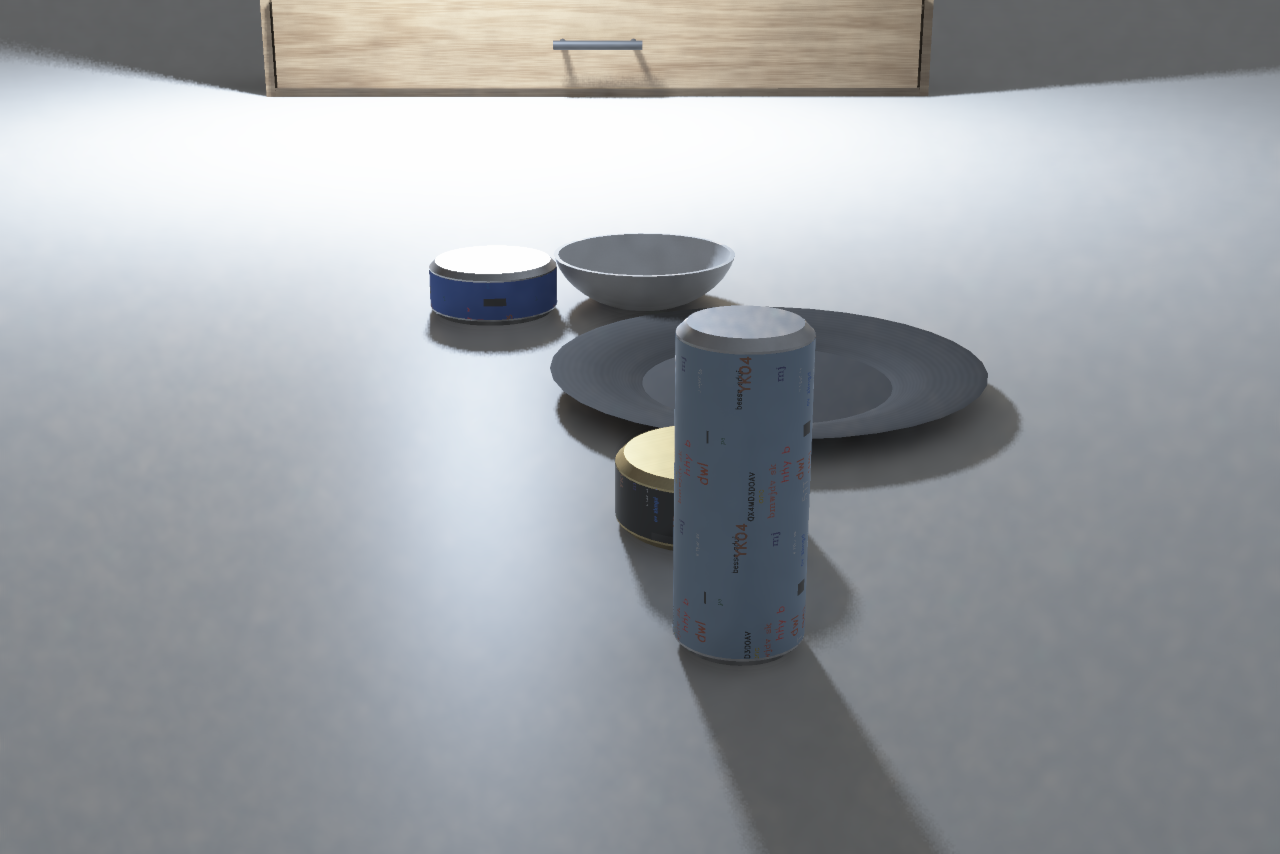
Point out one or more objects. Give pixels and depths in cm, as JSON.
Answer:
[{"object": "bowl", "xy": [644, 261], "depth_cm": 122.1}]

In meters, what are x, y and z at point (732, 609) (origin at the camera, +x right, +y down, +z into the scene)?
(0.036, 0.070, 0.661)

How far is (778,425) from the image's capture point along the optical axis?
638mm

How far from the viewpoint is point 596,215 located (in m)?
1.430

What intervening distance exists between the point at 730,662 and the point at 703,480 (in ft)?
0.249

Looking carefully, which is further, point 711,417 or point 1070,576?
point 1070,576

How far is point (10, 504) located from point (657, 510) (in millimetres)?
318

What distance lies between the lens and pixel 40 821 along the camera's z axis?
56.9cm

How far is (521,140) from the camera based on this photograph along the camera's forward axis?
1.759m

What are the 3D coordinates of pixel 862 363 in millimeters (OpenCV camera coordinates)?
(134, -38, 1032)

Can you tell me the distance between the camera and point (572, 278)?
1142 mm

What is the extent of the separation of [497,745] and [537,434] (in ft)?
1.076

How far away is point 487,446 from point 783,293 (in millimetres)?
358

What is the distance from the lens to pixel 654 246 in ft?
4.016

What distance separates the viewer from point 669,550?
30.68 inches

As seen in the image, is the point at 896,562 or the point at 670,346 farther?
the point at 670,346

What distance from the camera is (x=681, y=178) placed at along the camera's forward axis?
1.576 m
